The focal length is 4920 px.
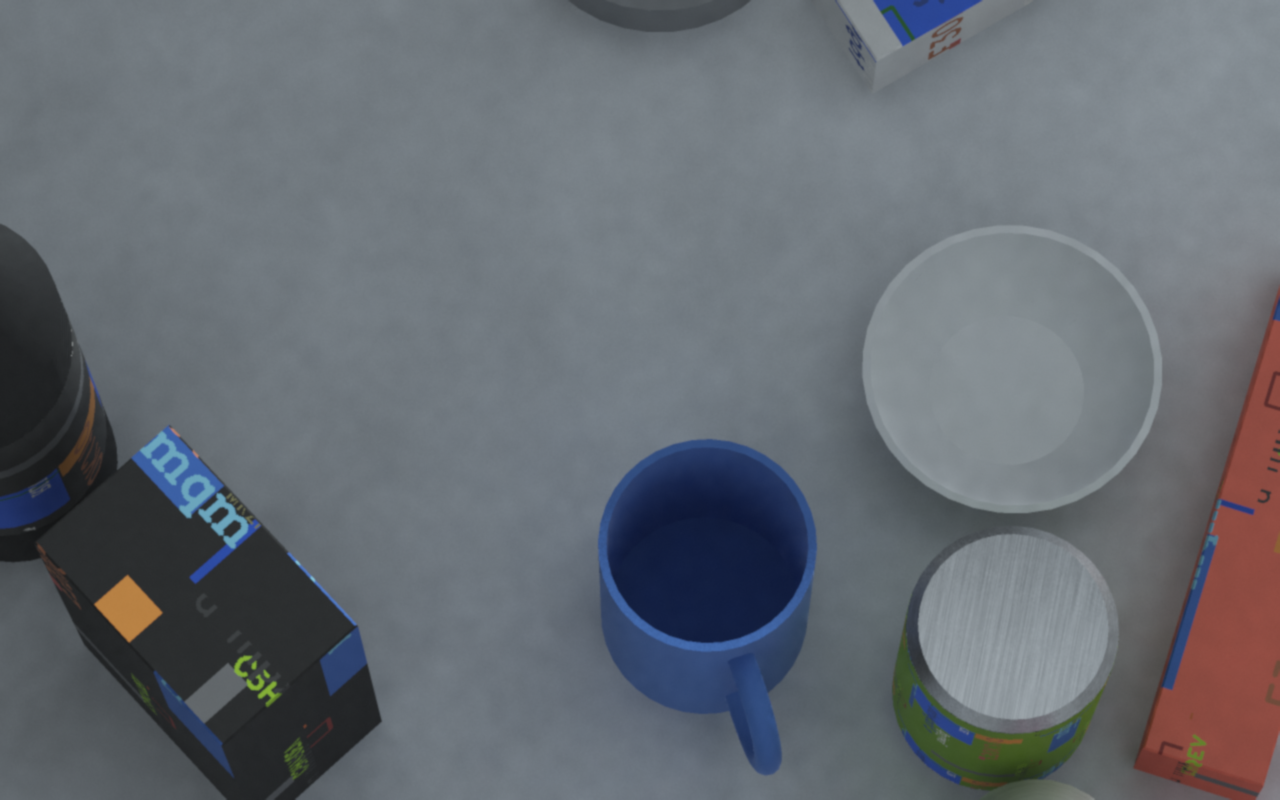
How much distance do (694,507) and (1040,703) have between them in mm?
176

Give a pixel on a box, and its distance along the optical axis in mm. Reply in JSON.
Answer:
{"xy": [212, 625], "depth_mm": 1660}

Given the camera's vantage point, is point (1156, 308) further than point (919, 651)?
Yes

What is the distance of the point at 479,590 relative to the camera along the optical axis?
5.981 feet

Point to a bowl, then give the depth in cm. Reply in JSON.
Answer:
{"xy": [1012, 369], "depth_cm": 184.2}

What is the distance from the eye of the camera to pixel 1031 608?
1708 mm

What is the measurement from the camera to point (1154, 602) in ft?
5.975

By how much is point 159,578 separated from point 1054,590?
12.19 inches

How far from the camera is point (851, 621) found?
1820 mm

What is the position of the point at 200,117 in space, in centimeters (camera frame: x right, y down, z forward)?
(-16.7, -10.8, 187.4)

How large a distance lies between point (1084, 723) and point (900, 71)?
276 millimetres

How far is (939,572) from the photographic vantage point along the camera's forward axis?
1711 mm

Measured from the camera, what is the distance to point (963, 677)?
170.1 centimetres

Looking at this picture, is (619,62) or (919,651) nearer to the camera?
(919,651)

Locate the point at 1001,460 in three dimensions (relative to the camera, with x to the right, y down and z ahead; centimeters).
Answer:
(13.5, 2.3, 183.2)

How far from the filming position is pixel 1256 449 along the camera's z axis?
70.83 inches

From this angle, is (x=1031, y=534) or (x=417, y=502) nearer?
(x=1031, y=534)

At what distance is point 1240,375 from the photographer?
6.053 ft

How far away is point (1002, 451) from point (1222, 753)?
0.479 ft
